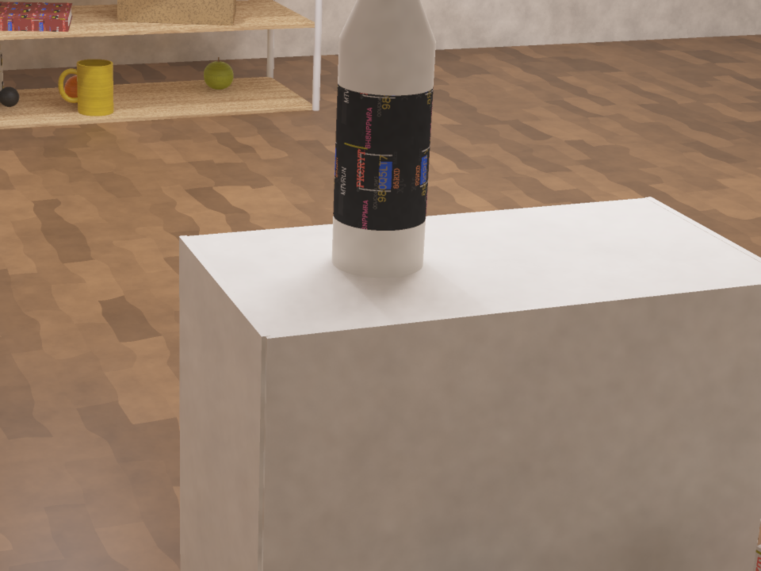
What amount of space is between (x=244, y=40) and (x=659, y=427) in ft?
8.01

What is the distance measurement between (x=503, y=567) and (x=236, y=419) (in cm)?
25.8

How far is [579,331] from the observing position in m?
1.20

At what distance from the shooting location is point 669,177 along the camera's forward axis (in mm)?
2779

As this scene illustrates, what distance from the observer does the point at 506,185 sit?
2.69 meters

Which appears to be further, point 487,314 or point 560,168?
point 560,168

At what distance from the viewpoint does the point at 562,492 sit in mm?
1251

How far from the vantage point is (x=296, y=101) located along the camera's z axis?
10.377 feet

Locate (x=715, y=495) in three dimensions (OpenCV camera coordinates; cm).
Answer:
(28.9, 18.1, 131.6)

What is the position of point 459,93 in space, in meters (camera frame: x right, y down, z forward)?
(0.172, -0.419, 3.328)

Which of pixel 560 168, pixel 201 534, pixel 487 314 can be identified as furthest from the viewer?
pixel 560 168

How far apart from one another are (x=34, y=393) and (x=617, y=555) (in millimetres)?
794

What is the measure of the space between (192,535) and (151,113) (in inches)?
69.91

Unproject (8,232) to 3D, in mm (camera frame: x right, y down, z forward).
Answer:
(-569, -81, 2333)

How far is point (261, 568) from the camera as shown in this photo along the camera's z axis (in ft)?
3.84

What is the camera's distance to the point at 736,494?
132.5 cm

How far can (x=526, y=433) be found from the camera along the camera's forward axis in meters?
1.22

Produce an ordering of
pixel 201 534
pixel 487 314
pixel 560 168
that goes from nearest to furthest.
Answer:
1. pixel 487 314
2. pixel 201 534
3. pixel 560 168

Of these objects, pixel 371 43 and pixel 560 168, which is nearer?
pixel 371 43

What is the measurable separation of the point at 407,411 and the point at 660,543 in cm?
29.2

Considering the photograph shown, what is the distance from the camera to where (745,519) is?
1339 mm

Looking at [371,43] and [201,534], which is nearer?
[371,43]

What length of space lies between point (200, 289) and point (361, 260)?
136 mm
